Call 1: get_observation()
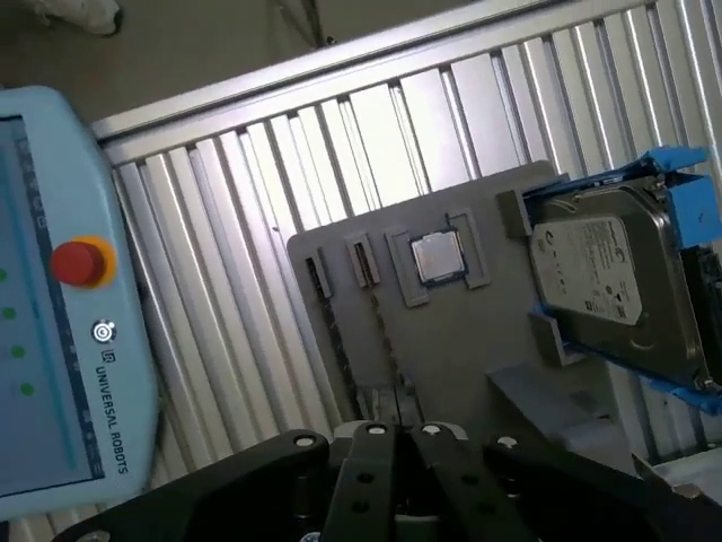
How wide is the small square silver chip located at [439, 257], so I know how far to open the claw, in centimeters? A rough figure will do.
3cm.
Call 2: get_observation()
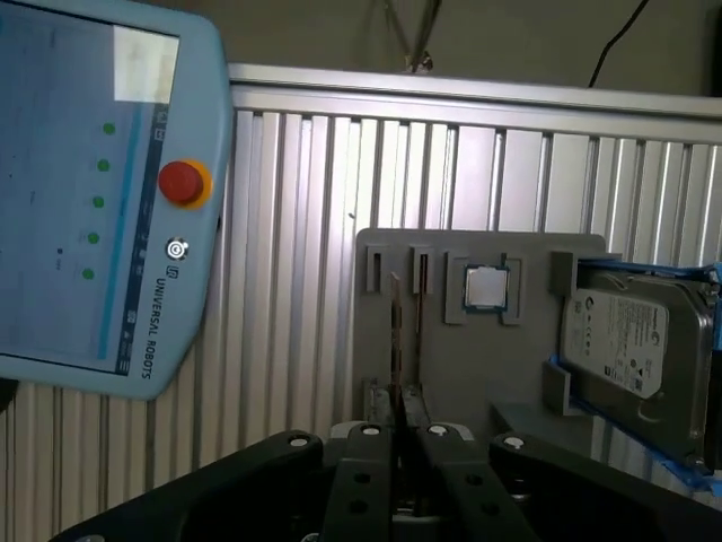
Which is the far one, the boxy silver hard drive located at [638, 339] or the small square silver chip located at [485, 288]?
The small square silver chip.
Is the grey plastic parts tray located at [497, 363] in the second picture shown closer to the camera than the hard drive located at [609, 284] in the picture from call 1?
No.
